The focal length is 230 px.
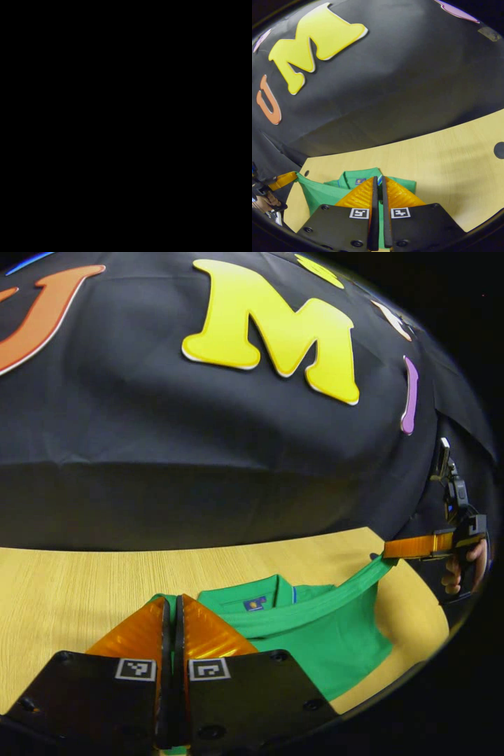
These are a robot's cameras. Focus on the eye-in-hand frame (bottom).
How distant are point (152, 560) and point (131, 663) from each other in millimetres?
286

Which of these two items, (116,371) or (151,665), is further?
(116,371)

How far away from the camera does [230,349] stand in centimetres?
23.6

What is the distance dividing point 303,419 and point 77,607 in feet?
1.464

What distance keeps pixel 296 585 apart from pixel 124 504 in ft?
1.013

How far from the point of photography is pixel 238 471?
325mm

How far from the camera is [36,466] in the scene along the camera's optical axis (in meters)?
0.177

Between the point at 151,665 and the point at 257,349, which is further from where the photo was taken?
the point at 257,349

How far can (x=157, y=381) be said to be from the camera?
0.213 metres

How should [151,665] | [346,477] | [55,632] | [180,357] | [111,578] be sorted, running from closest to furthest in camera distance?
[151,665] → [55,632] → [180,357] → [111,578] → [346,477]

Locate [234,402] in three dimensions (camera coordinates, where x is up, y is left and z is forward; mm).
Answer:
(153, 13, 272)

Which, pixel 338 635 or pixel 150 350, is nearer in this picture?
pixel 150 350

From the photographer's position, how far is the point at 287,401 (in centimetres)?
30.9

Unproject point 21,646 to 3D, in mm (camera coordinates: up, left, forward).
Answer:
(-187, 227, 91)

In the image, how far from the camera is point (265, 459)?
33.6 cm

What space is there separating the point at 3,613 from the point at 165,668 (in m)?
0.275

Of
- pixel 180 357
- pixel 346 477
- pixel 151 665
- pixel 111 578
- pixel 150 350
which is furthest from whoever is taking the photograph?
pixel 346 477

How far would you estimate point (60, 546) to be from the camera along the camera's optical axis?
24.8 centimetres

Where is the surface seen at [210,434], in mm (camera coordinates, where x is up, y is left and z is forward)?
(104, 50, 278)

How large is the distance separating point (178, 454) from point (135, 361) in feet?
0.494

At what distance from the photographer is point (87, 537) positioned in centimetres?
26.6

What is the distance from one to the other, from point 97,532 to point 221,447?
0.231 m

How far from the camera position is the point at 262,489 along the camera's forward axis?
367 millimetres
